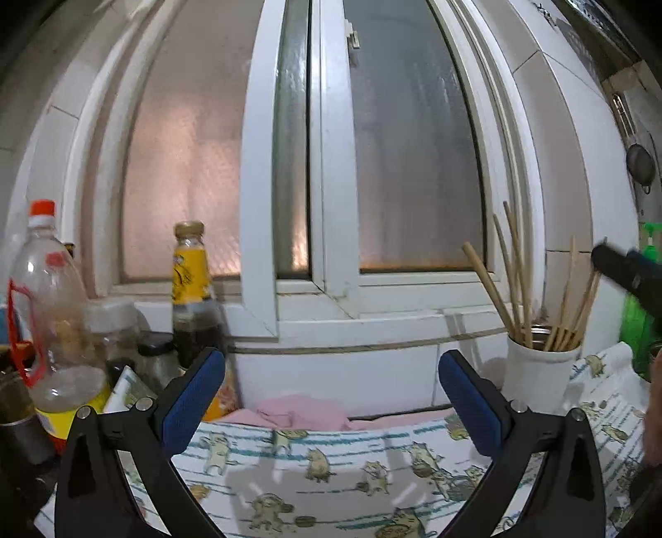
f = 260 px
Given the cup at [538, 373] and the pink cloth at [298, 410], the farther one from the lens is the pink cloth.
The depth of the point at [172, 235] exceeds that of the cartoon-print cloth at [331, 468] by 12 centimetres.
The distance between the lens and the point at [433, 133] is 35 centimetres.
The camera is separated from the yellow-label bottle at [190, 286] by 22 centimetres.
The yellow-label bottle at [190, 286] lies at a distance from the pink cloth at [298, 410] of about 18 centimetres.
